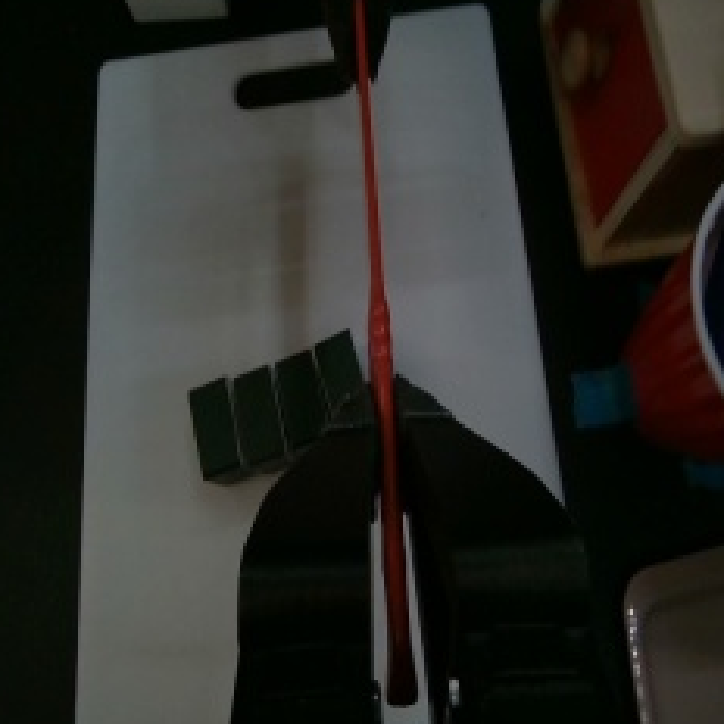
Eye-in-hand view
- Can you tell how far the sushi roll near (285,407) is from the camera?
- approximately 25.9 cm
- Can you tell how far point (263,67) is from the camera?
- approximately 34.9 cm
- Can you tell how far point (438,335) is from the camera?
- approximately 29.9 cm
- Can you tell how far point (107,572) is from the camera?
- approximately 28.7 cm
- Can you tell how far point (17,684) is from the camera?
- approximately 28.1 cm
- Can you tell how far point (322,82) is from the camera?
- approximately 34.3 cm
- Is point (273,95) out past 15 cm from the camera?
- yes
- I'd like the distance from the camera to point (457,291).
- approximately 30.4 cm
